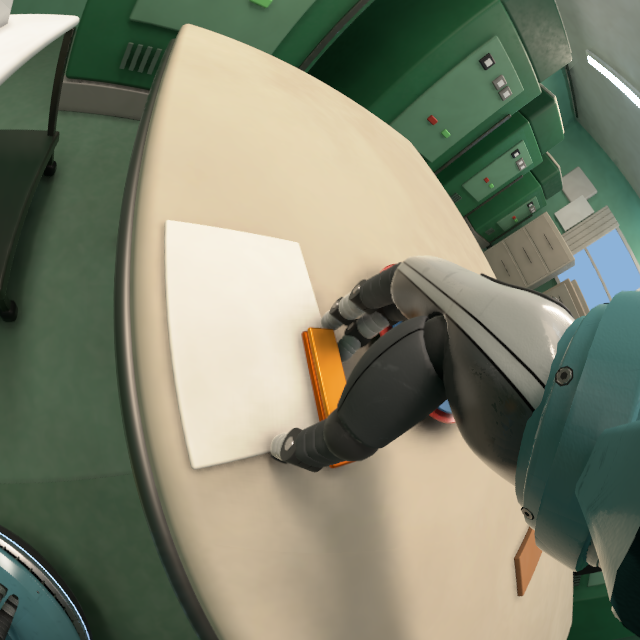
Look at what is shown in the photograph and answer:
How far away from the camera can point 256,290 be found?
0.189 meters

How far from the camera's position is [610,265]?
131.03 inches

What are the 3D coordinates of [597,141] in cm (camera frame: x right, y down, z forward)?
(526.1, -338.4, 308.3)

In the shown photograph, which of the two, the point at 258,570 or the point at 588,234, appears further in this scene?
the point at 588,234

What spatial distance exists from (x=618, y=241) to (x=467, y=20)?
15.786 feet

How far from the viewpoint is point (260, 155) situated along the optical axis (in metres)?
0.271

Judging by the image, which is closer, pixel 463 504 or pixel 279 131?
pixel 463 504

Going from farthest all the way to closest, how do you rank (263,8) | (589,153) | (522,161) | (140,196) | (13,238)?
1. (589,153)
2. (522,161)
3. (263,8)
4. (13,238)
5. (140,196)

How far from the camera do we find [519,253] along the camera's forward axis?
391.1 cm

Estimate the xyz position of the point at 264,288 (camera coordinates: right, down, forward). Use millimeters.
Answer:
(-37, -21, 194)

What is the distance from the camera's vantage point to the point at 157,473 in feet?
0.390

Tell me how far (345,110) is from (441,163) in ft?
7.535

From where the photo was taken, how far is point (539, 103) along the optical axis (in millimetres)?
1969

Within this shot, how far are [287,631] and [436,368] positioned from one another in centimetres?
16.6

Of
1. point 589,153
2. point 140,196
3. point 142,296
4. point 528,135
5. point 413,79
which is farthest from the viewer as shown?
point 589,153

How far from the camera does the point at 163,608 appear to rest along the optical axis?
452mm

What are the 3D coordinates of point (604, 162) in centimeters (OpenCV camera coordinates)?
(531.1, -294.0, 311.4)

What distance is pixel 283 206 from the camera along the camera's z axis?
0.834 ft

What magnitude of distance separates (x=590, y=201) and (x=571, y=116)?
5.962ft

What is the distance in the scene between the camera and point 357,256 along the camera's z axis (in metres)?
0.292

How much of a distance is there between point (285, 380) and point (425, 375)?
0.356 feet

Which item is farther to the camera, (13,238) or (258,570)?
(13,238)

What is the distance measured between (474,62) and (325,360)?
94.14 inches
